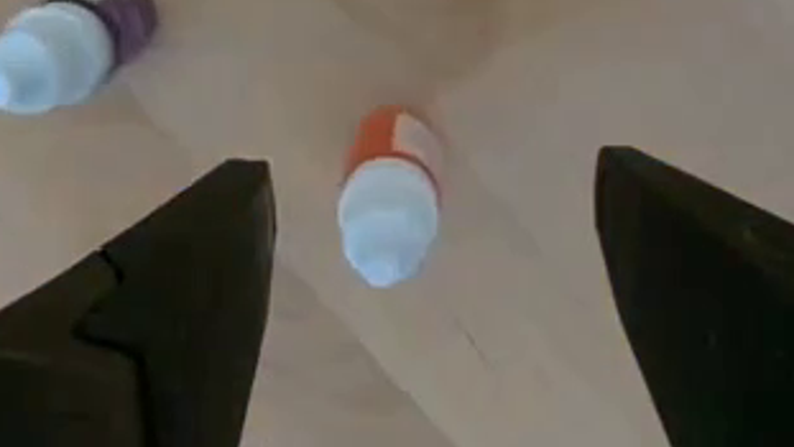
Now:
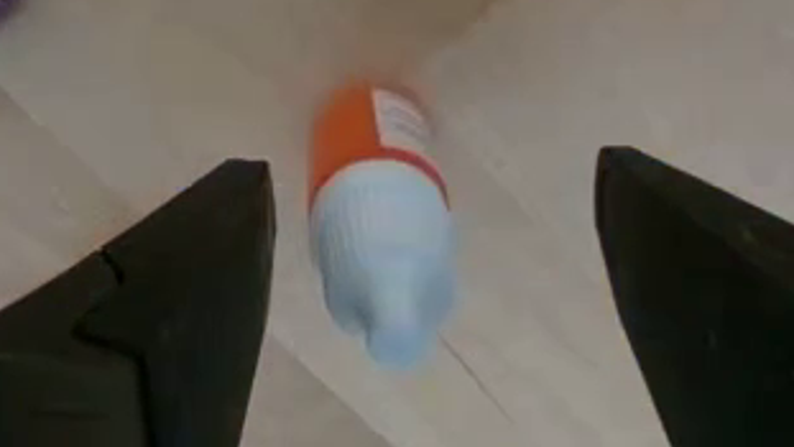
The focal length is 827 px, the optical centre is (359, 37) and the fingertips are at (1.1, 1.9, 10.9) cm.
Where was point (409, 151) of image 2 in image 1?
[415, 153]
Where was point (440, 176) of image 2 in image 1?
[435, 177]
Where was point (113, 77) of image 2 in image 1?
[215, 96]
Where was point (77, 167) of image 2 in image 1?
[186, 160]
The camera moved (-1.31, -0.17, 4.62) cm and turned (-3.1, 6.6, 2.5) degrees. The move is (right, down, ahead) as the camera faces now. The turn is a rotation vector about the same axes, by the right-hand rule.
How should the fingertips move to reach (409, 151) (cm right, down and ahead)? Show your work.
Match in image 1: (415, 153)
Lens distortion: small
Corrected for the turn = (415, 153) rotated by (3.1, -6.6, -2.5) degrees = (324, 107)
Disparity in x = 324 - 409 = -85 px
Pixels from centre = 324 - 359 = -35 px
Depth = (focal length * move right - pixels from centre * move ahead) / disparity = (827 * (-1.31) - (-35) * 4.62) / (-85) = (-1083.37 - (-161.7)) / (-85) = -921.67 / (-85) = 10.8 cm
Right of the camera = (x - centre x) * depth / focal length = (409 - 359) * 10.8 / 827 = 0.7 cm
Down from the camera = (y - centre y) * depth / focal length = (151 - 37) * 10.8 / 827 = 1.5 cm
Offset = (right, down, depth) - fingertips = (0.7, 1.5, 10.8) - (1.1, 1.9, 10.9) = (-0.4, -0.4, -0.1) cm
Between the fingers? yes
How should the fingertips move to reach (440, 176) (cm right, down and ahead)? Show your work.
Match in image 1: (435, 177)
Lens distortion: small
Corrected for the turn = (435, 177) rotated by (3.1, -6.6, -2.5) degrees = (344, 129)
Disparity in x = 344 - 440 = -96 px
Pixels from centre = 344 - 359 = -15 px
Depth = (focal length * move right - pixels from centre * move ahead) / disparity = (827 * (-1.31) - (-15) * 4.62) / (-96) = (-1083.37 - (-69.3)) / (-96) = -1014.07 / (-96) = 10.6 cm
Right of the camera = (x - centre x) * depth / focal length = (440 - 359) * 10.6 / 827 = 1.0 cm
Down from the camera = (y - centre y) * depth / focal length = (176 - 37) * 10.6 / 827 = 1.8 cm
Offset = (right, down, depth) - fingertips = (1.0, 1.8, 10.6) - (1.1, 1.9, 10.9) = (-0.1, -0.1, -0.3) cm
Between the fingers? yes
